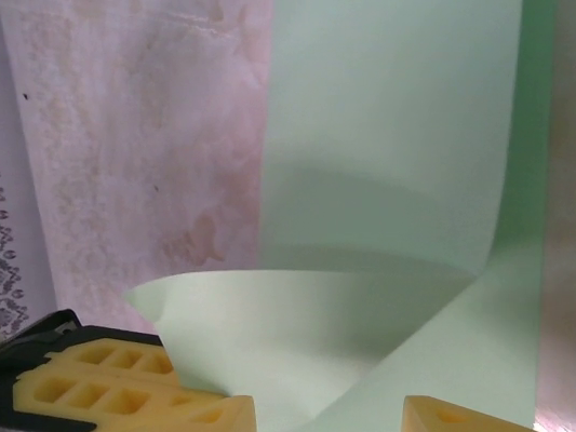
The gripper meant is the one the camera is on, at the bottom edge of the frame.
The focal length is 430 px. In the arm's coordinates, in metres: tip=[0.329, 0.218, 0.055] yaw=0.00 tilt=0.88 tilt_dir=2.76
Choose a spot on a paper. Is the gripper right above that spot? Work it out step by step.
Paper: at (235, 350)
Going straight down, the gripper lands at: (445, 359)
Offset right in the image ~ -0.035 m
Offset up in the image ~ 0.006 m
Image right, in the arm's axes = (cos(yaw), sin(yaw)) = (cos(0.00), sin(0.00)) = (1.000, 0.000)
Image up, in the arm's axes = (-sin(yaw), cos(yaw)) = (0.000, 1.000)
Move = offset right * image right + offset up * image up = -0.035 * (1.000, 0.000) + 0.006 * (0.000, 1.000) = (-0.035, 0.006) m
New position = tip + move = (0.329, 0.218) + (-0.035, 0.006) = (0.294, 0.224) m
Distance to move = sqrt((-0.035)**2 + 0.006**2) = 0.036 m
Lined up (within 0.02 m)? 0.036 >= 0.02, so no
